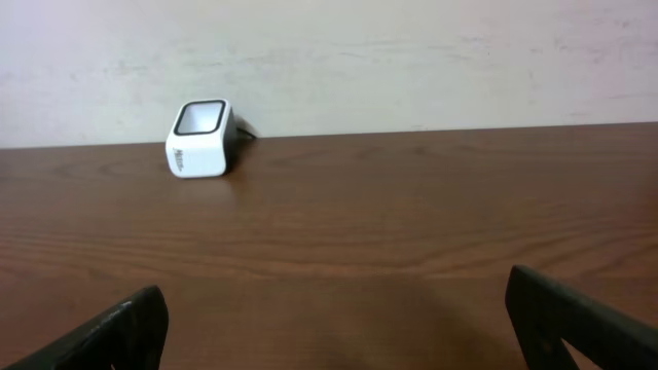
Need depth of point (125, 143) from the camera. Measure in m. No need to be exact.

0.66

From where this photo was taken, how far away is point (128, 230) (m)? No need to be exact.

0.41

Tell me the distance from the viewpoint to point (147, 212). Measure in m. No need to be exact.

0.45

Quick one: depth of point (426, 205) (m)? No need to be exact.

0.41

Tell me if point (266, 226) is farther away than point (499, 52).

no

